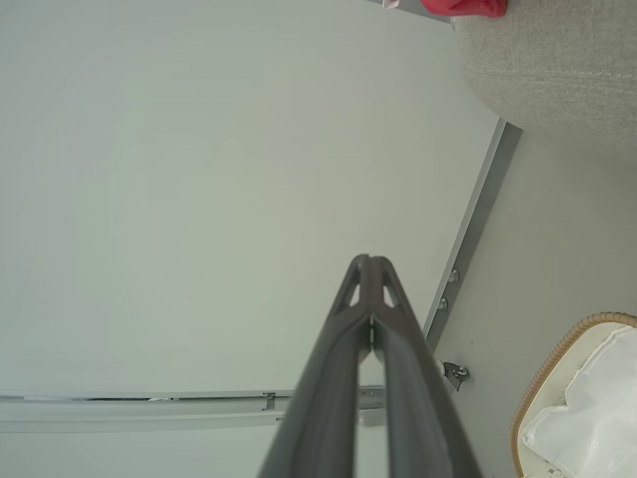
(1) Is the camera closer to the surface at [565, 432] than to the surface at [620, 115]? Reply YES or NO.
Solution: NO
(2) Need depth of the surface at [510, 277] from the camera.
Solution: 0.65 meters
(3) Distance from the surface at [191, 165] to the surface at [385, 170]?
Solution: 0.37 meters
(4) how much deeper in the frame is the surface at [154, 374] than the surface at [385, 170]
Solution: 0.23 meters
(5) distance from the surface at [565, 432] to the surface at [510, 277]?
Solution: 0.33 meters
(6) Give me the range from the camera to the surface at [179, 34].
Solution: 0.54 meters
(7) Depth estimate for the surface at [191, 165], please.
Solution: 0.64 meters
